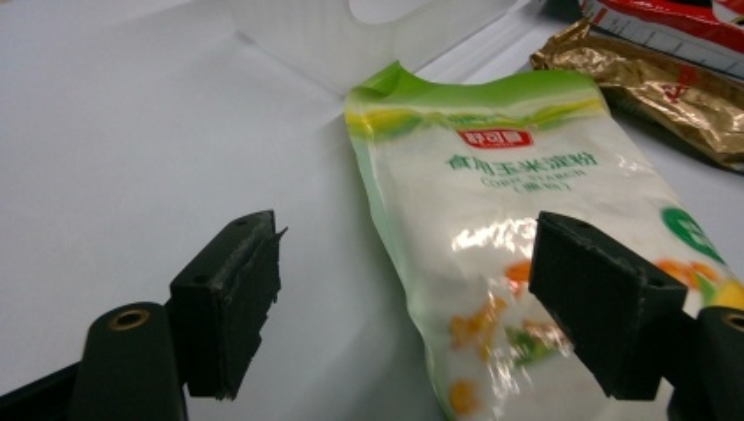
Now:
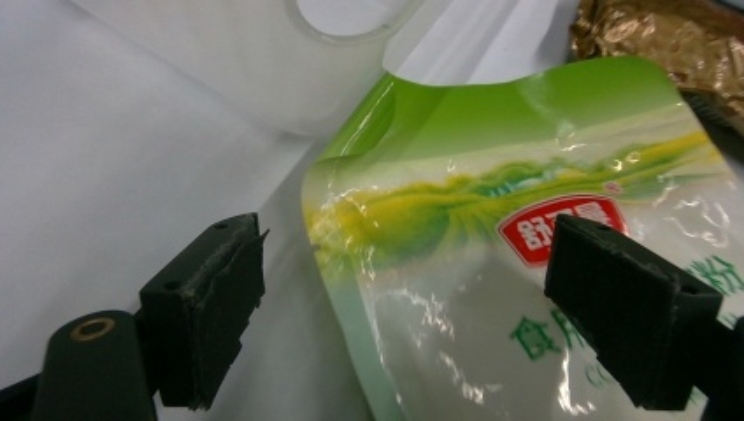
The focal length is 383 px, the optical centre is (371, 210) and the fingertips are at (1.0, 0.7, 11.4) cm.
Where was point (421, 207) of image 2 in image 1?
[408, 115]
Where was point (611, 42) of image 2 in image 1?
[556, 63]
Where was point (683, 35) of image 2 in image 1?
[608, 59]
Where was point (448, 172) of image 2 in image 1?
[429, 111]
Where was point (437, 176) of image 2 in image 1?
[423, 111]
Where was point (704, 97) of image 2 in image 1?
[617, 91]
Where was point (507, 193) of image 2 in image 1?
[462, 123]
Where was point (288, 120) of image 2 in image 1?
[343, 84]
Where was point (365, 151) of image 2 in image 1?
[383, 99]
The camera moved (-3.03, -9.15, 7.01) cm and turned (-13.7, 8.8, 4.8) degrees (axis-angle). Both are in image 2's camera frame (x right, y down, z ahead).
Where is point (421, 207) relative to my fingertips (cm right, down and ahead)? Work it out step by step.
Same point in image 1: (408, 115)
Lens distortion: small
With the camera's turn undone = (408, 115) rotated by (13.7, -8.8, -4.8) degrees = (337, 9)
Shift in y = 9 − 207 = -198 px
Pixels from centre = 9 − 210 = -201 px
Depth = (focal length × move down − pixels from centre × move ahead) / shift = (383 × (-9.15) − (-201) × 7.01) / (-198) = (-3504.45 − (-1409.01)) / (-198) = -2095.44 / (-198) = 10.6 cm
Right of the camera = (x − centre x) × depth / focal length = (421 − 371) × 10.6 / 383 = 1.4 cm
Down from the camera = (y − centre y) × depth / focal length = (207 − 210) × 10.6 / 383 = -0.1 cm
Offset = (right, down, depth) − fingertips = (1.4, -0.1, 10.6) − (1.0, 0.7, 11.4) = (0.4, -0.8, -0.8) cm
If I closed now, would that point be between the fingertips? maybe
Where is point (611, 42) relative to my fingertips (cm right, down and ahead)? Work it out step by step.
Same point in image 1: (556, 63)
Lens distortion: small
With the camera's turn undone = (556, 63) rotated by (13.7, -8.8, -4.8) degrees = (490, -56)
Shift in x = 490 − 611 = -121 px
Pixels from centre = 490 − 371 = 119 px
Depth = (focal length × move right − pixels from centre × move ahead) / shift = (383 × (-3.03) − 119 × 7.01) / (-121) = (-1160.49 − 834.19) / (-121) = -1994.68 / (-121) = 16.5 cm
Right of the camera ≈ 10.5 cm
Down from the camera ≈ -7.3 cm
Offset = (right, down, depth) − fingertips = (10.5, -7.3, 16.5) − (1.0, 0.7, 11.4) = (9.5, -8.0, 5.1) cm
If I closed now, would that point be between the fingertips? no
